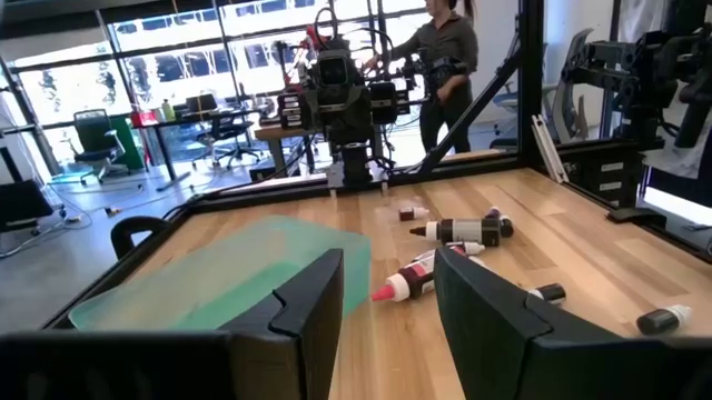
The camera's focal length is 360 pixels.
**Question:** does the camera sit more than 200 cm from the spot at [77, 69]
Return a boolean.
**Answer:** True

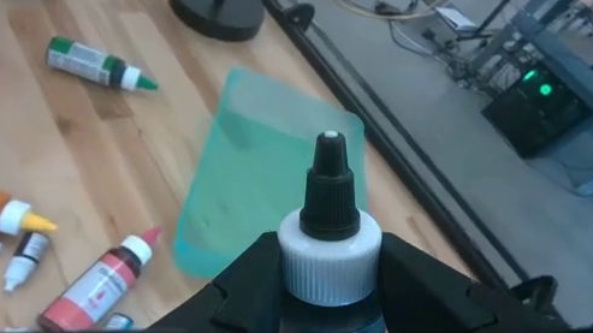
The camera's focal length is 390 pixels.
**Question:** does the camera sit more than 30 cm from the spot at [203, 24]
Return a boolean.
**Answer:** True

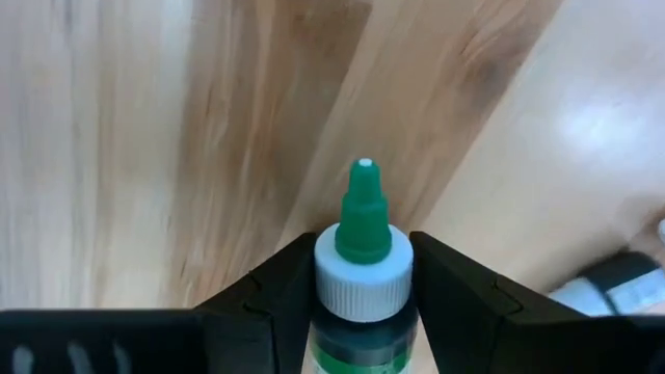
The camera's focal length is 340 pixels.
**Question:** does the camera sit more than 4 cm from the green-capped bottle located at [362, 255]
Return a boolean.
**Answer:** True

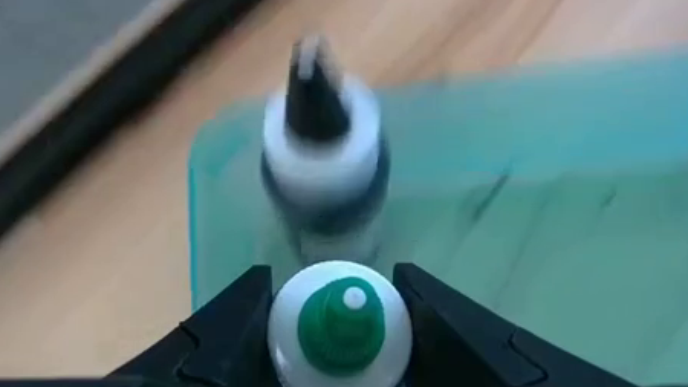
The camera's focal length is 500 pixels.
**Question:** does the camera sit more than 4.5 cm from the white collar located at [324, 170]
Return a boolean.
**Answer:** True

